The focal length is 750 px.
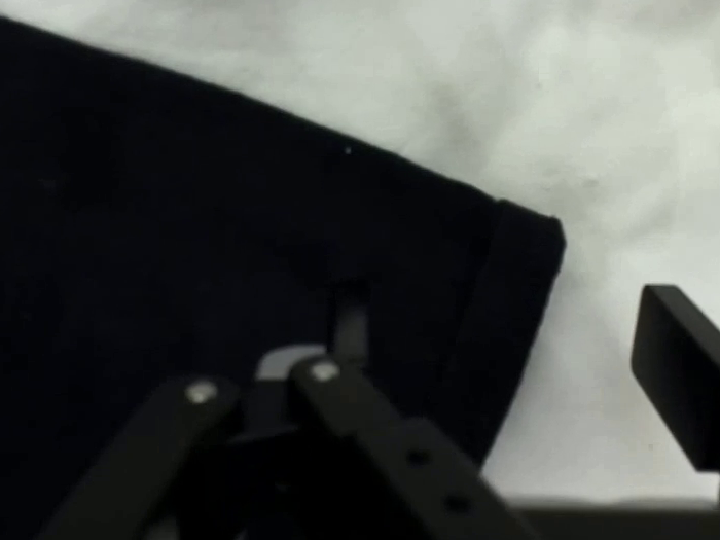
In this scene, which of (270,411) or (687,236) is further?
(687,236)

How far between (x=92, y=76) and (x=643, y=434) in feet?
0.542

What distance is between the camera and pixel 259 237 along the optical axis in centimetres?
18.1

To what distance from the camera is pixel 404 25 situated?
0.583 feet

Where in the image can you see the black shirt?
(74, 206)

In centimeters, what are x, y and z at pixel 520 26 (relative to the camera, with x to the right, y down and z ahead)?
(3.9, -5.9, 17.9)

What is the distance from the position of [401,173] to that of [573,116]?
4.5 centimetres

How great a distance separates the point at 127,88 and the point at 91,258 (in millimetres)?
40

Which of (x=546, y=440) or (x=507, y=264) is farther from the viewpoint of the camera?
(x=546, y=440)

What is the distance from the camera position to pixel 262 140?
0.178m

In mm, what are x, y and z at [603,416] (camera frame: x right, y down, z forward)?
(65, 39, 201)

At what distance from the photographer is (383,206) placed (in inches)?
7.15

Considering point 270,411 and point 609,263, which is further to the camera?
point 609,263

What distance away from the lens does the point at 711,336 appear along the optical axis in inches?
5.45

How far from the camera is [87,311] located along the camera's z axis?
17.7 centimetres

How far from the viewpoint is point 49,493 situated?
0.179 meters

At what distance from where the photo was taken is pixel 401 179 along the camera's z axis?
0.593 ft

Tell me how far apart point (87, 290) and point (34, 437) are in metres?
0.036
